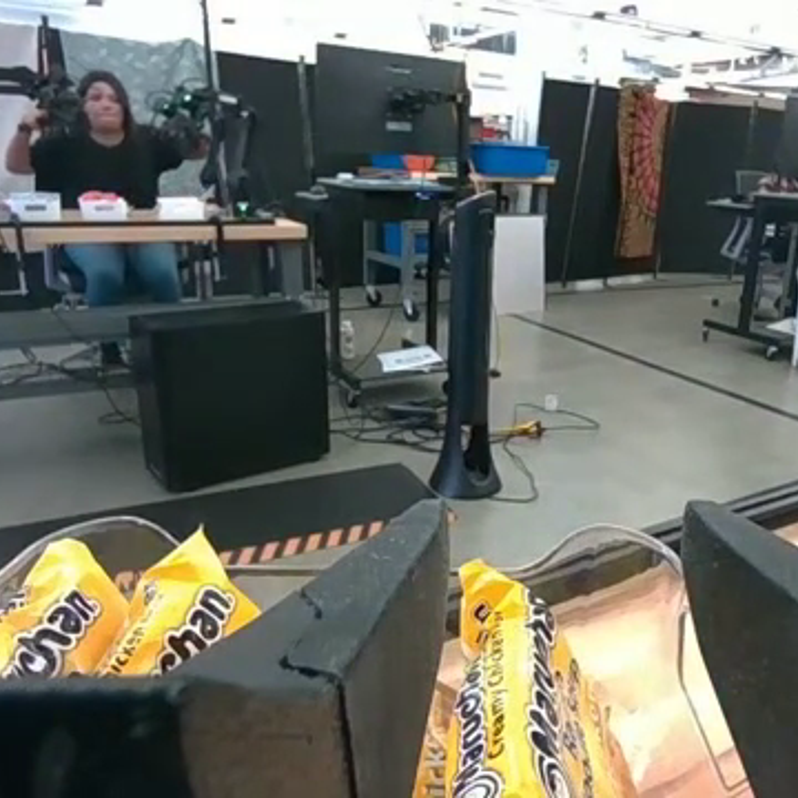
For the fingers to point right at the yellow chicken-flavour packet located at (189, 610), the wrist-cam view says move down.
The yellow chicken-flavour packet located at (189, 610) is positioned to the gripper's left.
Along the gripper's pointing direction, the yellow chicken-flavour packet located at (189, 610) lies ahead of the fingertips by 12.0 centimeters.
